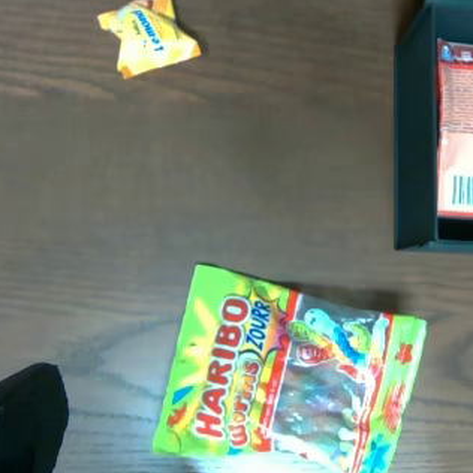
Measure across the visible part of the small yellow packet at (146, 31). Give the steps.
Real size ~ 5.7 cm
Opposite edges: (134, 1), (161, 66)
Size in the image = sqrt((161 - 134)**2 + (66 - 1)**2) = 70 px
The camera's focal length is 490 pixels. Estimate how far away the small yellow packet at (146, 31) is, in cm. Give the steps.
Depth = focal length * real size / size in the image = 490 * 5.7 / 70 = 39.9 cm
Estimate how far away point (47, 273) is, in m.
0.39
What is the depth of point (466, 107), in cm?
38.4
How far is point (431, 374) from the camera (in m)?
0.40
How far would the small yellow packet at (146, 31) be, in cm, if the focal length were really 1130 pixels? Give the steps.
Depth = focal length * real size / size in the image = 1130 * 5.7 / 70 = 92.0 cm
